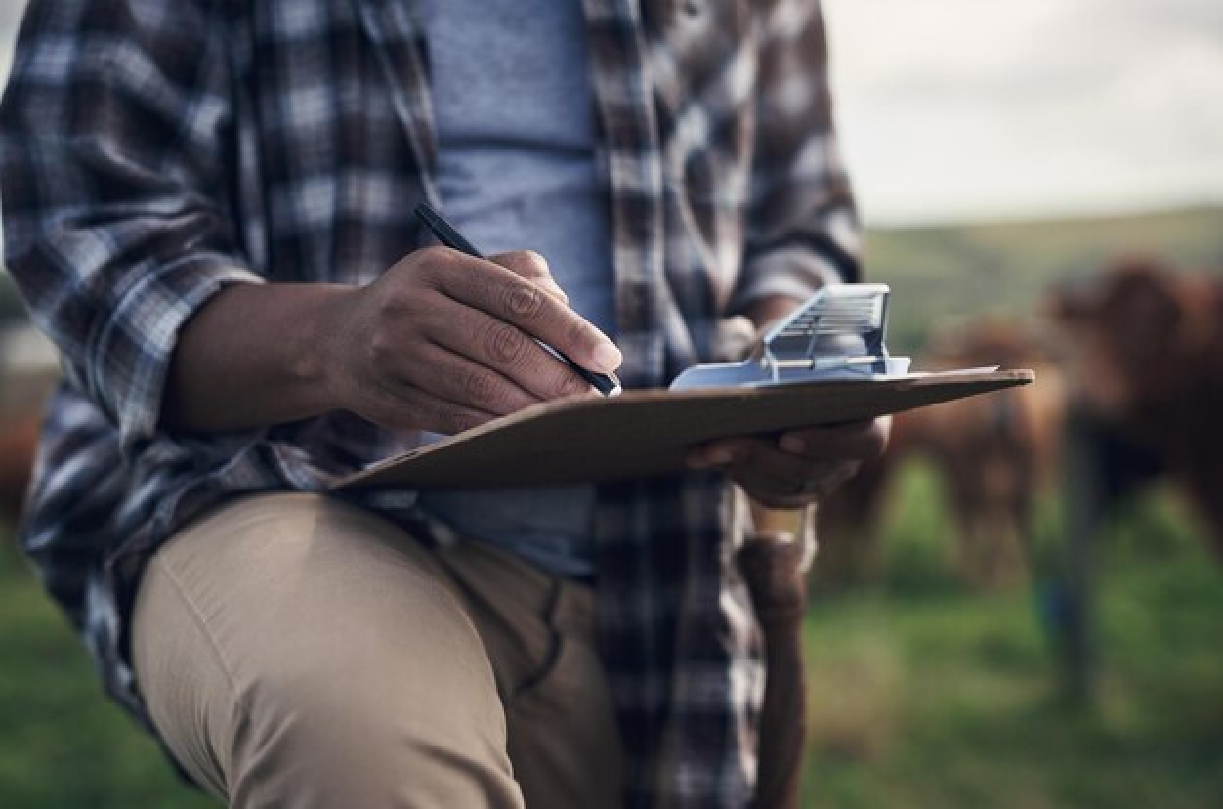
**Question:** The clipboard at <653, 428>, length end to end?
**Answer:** 30.2 cm.

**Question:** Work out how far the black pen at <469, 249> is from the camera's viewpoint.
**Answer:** 85.2 cm.

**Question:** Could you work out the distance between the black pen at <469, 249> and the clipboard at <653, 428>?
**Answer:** 11.5 cm.

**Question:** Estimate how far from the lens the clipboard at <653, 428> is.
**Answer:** 82.6 cm.

